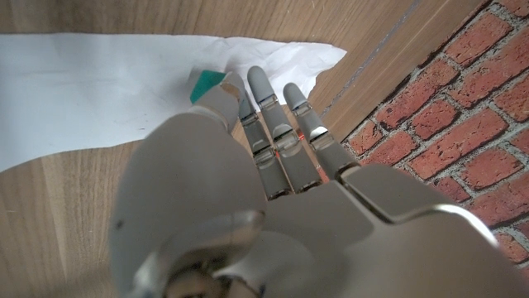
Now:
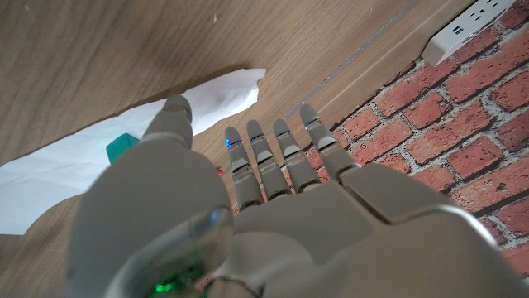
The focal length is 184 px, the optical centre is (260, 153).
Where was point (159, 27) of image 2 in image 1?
out of view
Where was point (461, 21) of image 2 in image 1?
out of view
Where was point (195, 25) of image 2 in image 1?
out of view
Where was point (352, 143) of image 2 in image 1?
[463, 71]
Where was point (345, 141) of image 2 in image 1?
[449, 71]
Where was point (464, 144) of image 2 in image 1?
out of view
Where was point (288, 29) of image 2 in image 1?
out of view
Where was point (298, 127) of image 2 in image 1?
[388, 63]
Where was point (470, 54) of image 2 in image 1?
out of view
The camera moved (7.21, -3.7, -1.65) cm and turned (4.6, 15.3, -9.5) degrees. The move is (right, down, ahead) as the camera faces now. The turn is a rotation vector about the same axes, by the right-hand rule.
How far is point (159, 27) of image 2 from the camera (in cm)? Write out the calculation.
Match in image 1: out of view, so can't triangulate
Estimated depth ≈ 13.3 cm
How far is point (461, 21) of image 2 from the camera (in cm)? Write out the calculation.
Match in image 1: out of view, so can't triangulate
Estimated depth ≈ 38.6 cm
